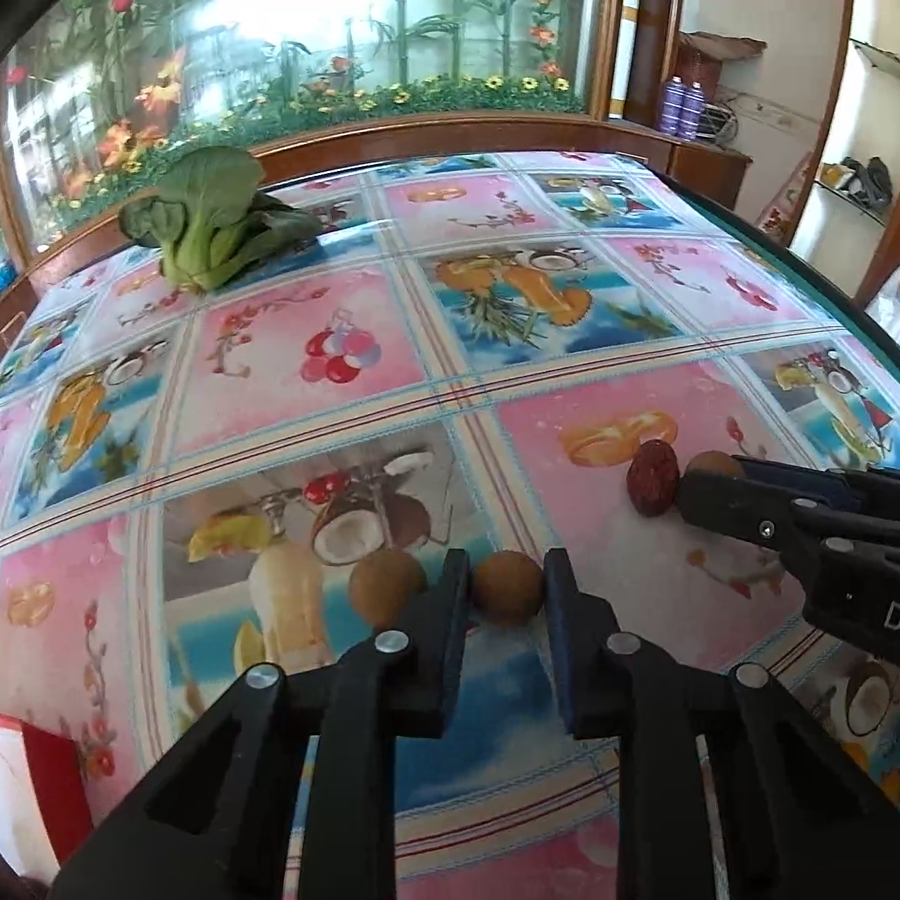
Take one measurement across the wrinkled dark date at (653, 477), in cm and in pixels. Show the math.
Real size ~ 2.6 cm
Edges: (653, 439), (653, 516)
Apparent size = 516 - 439 = 77 px
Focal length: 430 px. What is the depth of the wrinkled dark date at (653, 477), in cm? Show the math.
Distance from the camera = focal length * real size / apparent size = 430 * 2.6 / 77 = 14.5 cm
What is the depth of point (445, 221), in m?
0.283
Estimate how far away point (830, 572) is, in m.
0.067
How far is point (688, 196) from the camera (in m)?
0.395
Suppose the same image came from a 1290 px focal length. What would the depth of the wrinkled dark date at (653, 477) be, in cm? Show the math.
Distance from the camera = focal length * real size / apparent size = 1290 * 2.6 / 77 = 43.6 cm
